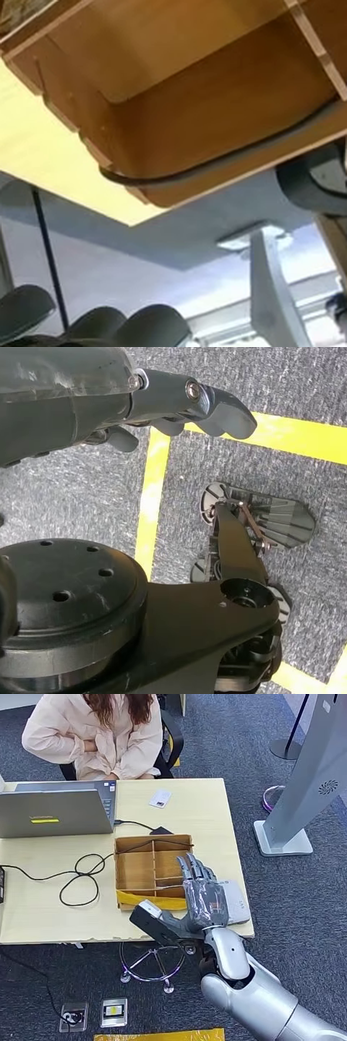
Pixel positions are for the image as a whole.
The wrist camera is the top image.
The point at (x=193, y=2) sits 29 centimeters from the camera.
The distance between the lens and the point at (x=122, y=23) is 29 centimeters.
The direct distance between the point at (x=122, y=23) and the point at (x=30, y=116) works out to 19 centimeters.
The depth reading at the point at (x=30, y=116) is 46 centimeters.
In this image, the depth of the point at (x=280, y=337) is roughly 382 centimeters.
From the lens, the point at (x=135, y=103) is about 32 centimeters away.
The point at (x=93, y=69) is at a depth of 31 centimeters.
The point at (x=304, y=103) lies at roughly 29 centimeters from the camera.
